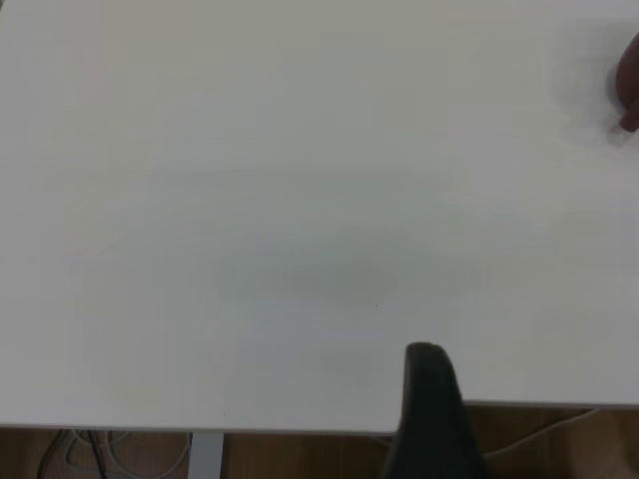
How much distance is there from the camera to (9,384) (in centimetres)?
45.2

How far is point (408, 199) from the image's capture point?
0.521 m

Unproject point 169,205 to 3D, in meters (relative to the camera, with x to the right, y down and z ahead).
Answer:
(-0.132, -0.035, 0.514)

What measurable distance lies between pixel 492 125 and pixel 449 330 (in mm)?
200

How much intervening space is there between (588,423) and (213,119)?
3.300 ft

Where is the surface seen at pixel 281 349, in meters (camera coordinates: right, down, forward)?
(-0.034, 0.079, 0.465)

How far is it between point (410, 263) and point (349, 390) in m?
0.115

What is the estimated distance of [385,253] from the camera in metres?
0.499

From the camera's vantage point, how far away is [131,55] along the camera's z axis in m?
0.579

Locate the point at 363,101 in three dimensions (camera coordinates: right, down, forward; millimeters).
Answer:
(35, -134, 562)

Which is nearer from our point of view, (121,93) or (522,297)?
(522,297)

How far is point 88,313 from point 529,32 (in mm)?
478

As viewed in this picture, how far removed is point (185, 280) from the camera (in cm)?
48.6

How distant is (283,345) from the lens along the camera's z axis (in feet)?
1.529

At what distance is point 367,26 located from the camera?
59.9 centimetres

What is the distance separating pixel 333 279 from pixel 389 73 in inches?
8.48

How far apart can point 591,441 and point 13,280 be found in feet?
3.591

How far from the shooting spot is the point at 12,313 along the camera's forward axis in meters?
0.474

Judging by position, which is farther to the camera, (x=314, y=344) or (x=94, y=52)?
(x=94, y=52)

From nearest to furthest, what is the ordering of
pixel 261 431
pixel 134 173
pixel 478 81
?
pixel 261 431 < pixel 134 173 < pixel 478 81

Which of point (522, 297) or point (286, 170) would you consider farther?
point (286, 170)

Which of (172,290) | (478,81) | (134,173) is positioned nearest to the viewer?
(172,290)

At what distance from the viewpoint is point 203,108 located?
1.823 ft
